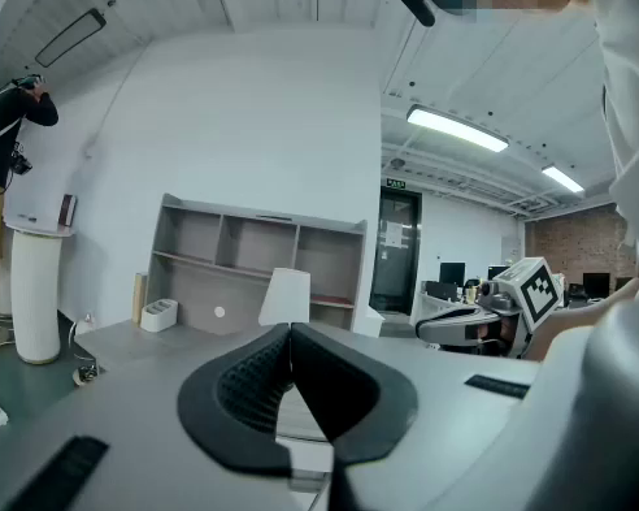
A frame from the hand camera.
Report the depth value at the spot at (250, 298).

85 cm

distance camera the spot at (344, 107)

93 cm

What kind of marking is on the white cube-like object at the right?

It has a black and white square marker pattern, like a fiducial tag.

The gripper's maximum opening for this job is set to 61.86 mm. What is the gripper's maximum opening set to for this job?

61.86 mm

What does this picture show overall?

A wide-angle view from a gripper with black fingers over a grey desk with a shelf unit, in an office with white walls and computer monitors in the background.

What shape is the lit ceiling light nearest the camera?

Long and rectangular

